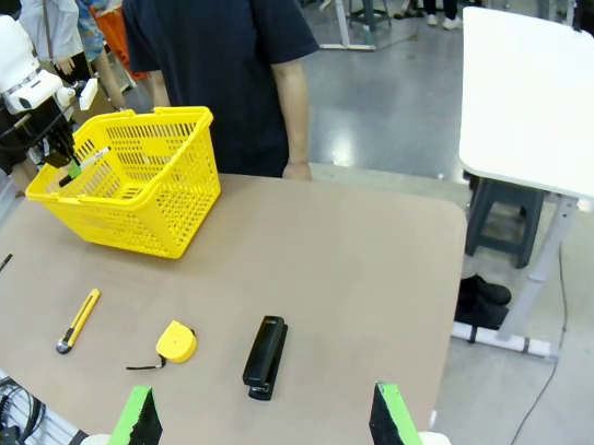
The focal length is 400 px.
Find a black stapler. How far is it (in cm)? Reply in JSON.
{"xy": [266, 352], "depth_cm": 53.4}
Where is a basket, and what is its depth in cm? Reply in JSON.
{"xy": [142, 199], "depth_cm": 56.4}
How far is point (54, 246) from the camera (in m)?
0.88
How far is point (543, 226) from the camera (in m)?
1.55
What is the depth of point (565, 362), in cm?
120.7
